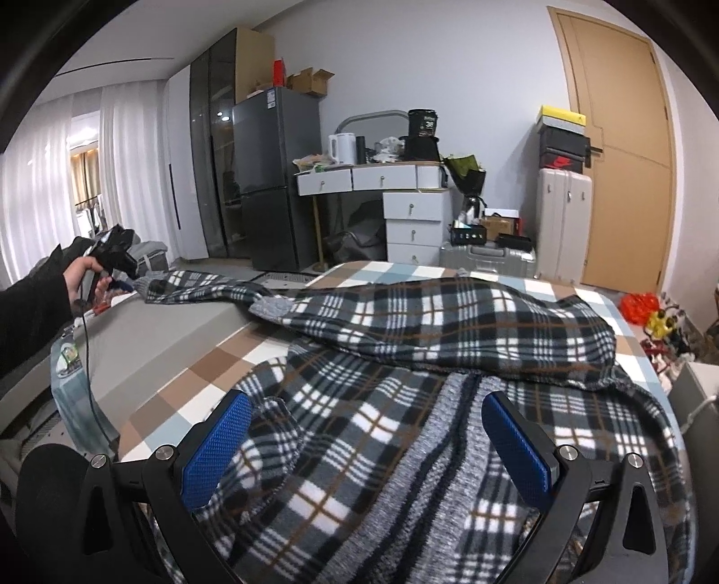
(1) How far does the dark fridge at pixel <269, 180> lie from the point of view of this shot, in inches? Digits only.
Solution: 64.5
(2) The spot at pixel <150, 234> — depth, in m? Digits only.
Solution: 2.044
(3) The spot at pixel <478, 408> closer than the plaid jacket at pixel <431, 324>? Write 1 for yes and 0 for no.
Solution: 1
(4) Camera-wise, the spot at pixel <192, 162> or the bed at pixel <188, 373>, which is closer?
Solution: bed at pixel <188, 373>
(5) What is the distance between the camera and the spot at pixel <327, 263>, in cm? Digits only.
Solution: 194.4
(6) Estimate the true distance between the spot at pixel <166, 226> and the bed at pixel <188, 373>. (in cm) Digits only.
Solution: 274.3
